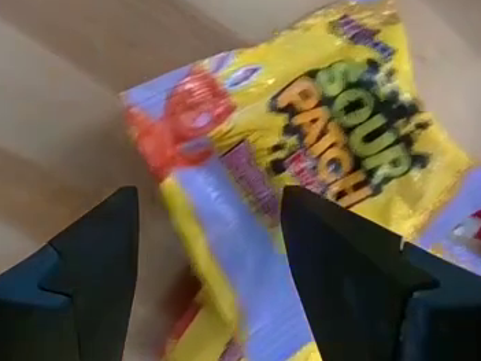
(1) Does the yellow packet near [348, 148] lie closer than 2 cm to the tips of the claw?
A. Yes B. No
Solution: B
